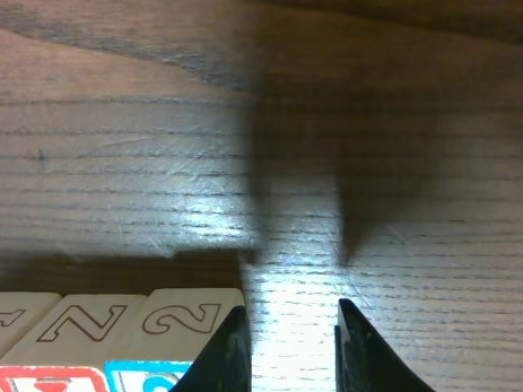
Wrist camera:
| Euclidean distance to the wooden block at 182,314 from fingertips | 3 centimeters |
